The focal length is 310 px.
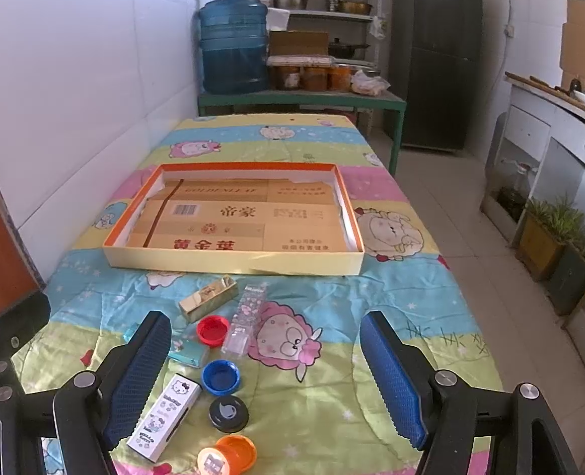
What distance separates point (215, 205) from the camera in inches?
17.12

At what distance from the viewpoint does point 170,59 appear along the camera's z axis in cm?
73.5

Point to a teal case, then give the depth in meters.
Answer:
(188, 351), 0.245 meters

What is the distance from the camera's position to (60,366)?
21.8 centimetres

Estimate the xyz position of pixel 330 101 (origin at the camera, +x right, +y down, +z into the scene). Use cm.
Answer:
(15.0, -51.1, 109.0)

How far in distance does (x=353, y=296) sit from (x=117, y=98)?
53.3 centimetres

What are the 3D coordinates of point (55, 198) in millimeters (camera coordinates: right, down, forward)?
(-321, -53, 331)

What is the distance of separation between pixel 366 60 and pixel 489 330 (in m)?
2.001

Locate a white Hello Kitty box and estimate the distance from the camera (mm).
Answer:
(165,417), 194 mm

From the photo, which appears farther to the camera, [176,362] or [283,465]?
[176,362]

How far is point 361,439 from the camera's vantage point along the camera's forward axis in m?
0.199

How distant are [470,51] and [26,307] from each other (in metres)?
2.493

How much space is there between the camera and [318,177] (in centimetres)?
50.9

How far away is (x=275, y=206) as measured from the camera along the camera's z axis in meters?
0.436

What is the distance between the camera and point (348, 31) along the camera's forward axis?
78.55 inches

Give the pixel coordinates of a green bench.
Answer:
(299, 100)

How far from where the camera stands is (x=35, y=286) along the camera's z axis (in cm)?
29.0

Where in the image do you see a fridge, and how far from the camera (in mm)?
(437, 55), 1692 mm

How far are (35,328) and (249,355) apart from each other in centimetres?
18.5

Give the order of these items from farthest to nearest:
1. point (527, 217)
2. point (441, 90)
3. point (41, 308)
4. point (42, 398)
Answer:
point (441, 90) > point (527, 217) > point (41, 308) > point (42, 398)

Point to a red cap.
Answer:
(213, 331)

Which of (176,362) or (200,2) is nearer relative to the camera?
(176,362)

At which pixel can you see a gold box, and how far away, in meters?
(207, 294), 0.293 meters
